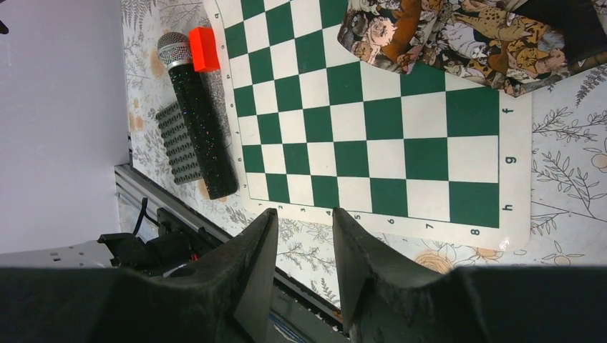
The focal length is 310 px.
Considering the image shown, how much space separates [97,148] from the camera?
67.8cm

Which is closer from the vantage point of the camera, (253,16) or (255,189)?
(253,16)

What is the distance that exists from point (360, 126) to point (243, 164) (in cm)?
18.8

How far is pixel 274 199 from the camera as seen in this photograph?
39.9 centimetres

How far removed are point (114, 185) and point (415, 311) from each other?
0.838m

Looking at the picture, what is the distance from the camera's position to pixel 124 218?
0.746 meters

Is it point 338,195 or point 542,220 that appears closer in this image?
point 542,220

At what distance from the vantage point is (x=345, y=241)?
10.1cm

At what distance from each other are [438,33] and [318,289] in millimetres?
307

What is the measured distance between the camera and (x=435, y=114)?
255 millimetres

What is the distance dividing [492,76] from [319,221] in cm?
22.3

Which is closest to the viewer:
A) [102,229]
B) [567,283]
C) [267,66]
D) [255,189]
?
[567,283]

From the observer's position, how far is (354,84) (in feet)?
0.966

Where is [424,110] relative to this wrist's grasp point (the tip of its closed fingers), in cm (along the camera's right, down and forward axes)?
(10.0, -7.3, 11.1)

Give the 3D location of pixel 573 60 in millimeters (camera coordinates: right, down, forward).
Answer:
(167, -72, 191)

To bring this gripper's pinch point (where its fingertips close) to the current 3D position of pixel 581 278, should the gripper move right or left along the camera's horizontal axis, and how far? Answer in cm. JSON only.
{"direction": "right", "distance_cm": 3.0}

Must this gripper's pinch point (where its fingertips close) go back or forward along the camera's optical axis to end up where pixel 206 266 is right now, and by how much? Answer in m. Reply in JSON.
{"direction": "back", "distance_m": 0.072}

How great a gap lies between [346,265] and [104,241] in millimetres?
478

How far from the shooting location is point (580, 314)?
30 mm

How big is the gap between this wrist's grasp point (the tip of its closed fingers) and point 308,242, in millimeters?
241

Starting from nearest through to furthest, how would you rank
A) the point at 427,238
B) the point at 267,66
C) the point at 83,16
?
1. the point at 427,238
2. the point at 267,66
3. the point at 83,16

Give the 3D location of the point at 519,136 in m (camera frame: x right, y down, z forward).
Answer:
(0.155, -0.028, 0.223)

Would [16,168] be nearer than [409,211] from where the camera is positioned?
No

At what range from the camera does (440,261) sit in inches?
11.04

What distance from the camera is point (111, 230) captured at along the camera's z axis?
0.767 metres

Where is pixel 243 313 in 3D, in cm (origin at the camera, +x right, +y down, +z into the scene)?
(-1.5, 3.2, 7.1)

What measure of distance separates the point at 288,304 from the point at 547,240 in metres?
0.318
